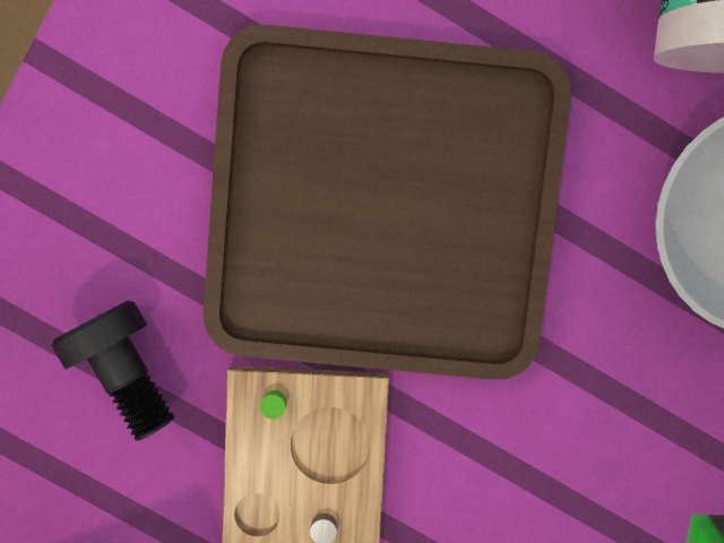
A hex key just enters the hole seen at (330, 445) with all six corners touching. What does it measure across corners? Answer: Roughly 3.6 centimetres
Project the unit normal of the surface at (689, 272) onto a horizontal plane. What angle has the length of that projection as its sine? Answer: Roughly 39 deg
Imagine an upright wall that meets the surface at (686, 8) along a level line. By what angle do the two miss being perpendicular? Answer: Roughly 67 deg
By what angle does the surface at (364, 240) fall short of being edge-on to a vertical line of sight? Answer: Roughly 90 deg
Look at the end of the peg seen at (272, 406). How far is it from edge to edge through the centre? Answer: Roughly 1.1 centimetres
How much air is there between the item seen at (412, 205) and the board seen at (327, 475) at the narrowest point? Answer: Roughly 0.4 centimetres
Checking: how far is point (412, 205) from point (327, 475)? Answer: Roughly 13.0 centimetres
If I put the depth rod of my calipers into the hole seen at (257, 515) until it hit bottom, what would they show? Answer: Roughly 0.4 centimetres
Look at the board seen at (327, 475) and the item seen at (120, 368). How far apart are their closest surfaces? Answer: Roughly 2.3 centimetres
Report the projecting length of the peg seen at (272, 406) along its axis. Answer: Roughly 0.7 centimetres
